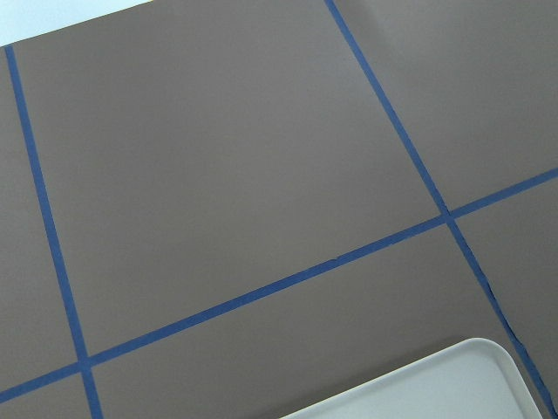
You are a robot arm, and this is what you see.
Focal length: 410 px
real distance the spot at column 543, row 78 to the spot at column 268, row 273 (centimeters) = 41.5
real distance the spot at column 82, row 329 to the spot at column 271, row 241 (centimeters) = 20.8
real distance the spot at column 375, row 375 to the spot at column 553, row 40 (centimeters) = 47.2
the spot at column 82, row 329 distance from lens (centimeters) = 40.3
the spot at column 132, row 96 depth from viewpoint (centimeters) = 48.3
further back: the spot at column 268, row 273 or the spot at column 543, row 78 = spot at column 543, row 78
the spot at column 553, row 40 compared to the spot at column 271, row 241, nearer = spot at column 271, row 241
